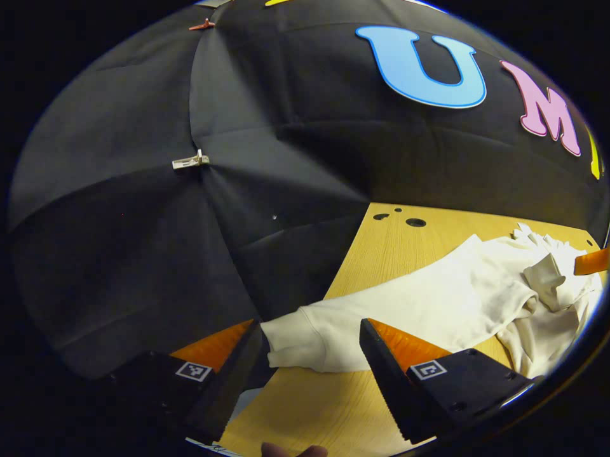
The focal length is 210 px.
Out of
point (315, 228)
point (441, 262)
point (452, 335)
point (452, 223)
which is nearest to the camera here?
point (452, 335)

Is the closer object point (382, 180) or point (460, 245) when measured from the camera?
point (460, 245)

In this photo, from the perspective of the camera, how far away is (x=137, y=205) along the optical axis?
311 mm

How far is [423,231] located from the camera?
42.0 centimetres

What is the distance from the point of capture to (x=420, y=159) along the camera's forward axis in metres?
0.443

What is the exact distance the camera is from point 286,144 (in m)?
0.523

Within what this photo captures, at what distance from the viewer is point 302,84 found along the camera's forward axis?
40.6 centimetres

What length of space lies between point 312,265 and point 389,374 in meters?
0.535

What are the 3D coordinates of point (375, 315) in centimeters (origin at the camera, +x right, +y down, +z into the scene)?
(8.6, 12.0, 21.7)

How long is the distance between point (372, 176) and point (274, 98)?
14.66 inches

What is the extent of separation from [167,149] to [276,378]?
0.531 m

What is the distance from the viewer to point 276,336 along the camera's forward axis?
0.658ft

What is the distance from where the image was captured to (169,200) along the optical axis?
385mm

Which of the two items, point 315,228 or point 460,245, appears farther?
point 315,228

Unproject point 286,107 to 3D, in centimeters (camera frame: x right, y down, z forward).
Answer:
(-5.1, -37.2, 46.0)

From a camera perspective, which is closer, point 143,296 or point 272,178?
point 143,296

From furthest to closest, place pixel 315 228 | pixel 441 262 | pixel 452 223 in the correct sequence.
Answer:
pixel 315 228, pixel 452 223, pixel 441 262

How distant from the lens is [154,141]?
330mm

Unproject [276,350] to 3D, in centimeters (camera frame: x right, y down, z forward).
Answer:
(-3.3, 15.4, 18.7)

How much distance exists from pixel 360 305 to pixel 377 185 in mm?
423

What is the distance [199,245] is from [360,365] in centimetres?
44.4

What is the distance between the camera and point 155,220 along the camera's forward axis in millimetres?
353

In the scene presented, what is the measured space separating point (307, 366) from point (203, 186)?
0.489 meters
